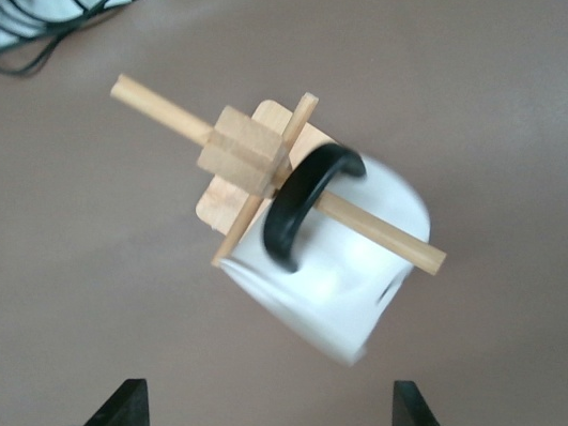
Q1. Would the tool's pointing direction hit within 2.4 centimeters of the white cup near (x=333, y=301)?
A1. no

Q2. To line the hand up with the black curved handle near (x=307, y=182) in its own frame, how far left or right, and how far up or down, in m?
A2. 0.01 meters to the right, then 0.09 meters up

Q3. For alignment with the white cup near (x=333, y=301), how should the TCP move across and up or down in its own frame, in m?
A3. 0.03 meters to the right, then 0.03 meters up

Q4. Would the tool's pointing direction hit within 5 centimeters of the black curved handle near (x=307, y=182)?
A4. no

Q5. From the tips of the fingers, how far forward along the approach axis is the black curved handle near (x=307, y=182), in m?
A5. 0.02 meters

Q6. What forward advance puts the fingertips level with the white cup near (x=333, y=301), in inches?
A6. 2 inches

